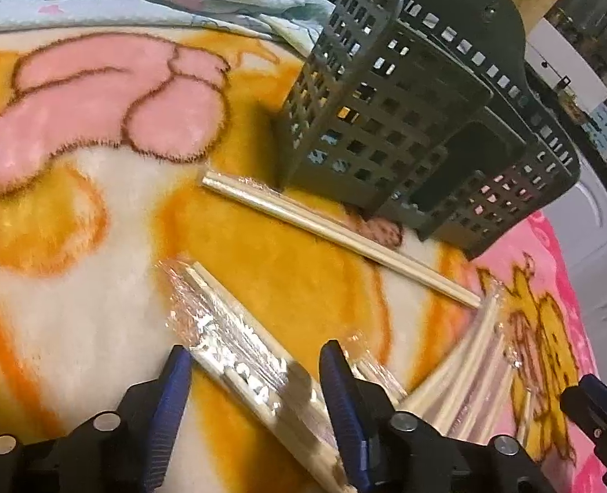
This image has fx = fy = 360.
Give me the range from the camera to pixel (134, 31). Reply in plain English.
The distance from the camera to pixel (134, 31) is 21.2cm.
Give me the range from the camera to pixel (239, 222). Reply in plain English.
The distance from the camera to pixel (239, 222) is 16.0cm.
Give me the range from the camera to pixel (148, 174). Reply in plain English.
The distance from the camera to pixel (148, 174) is 14.9cm.
Give me the range from the camera to pixel (73, 393). Reply in plain English.
The distance from the camera to pixel (73, 393) is 8.8cm.
